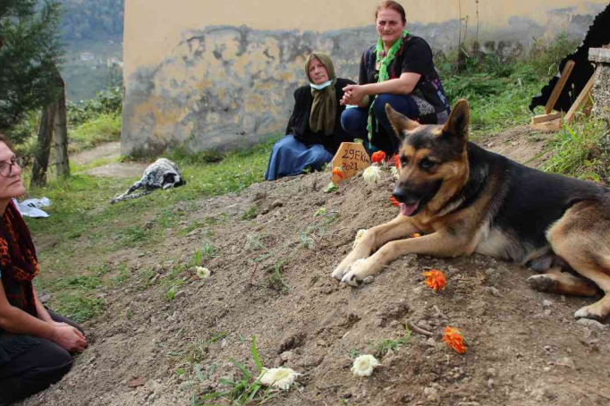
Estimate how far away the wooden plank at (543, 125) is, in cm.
623.0
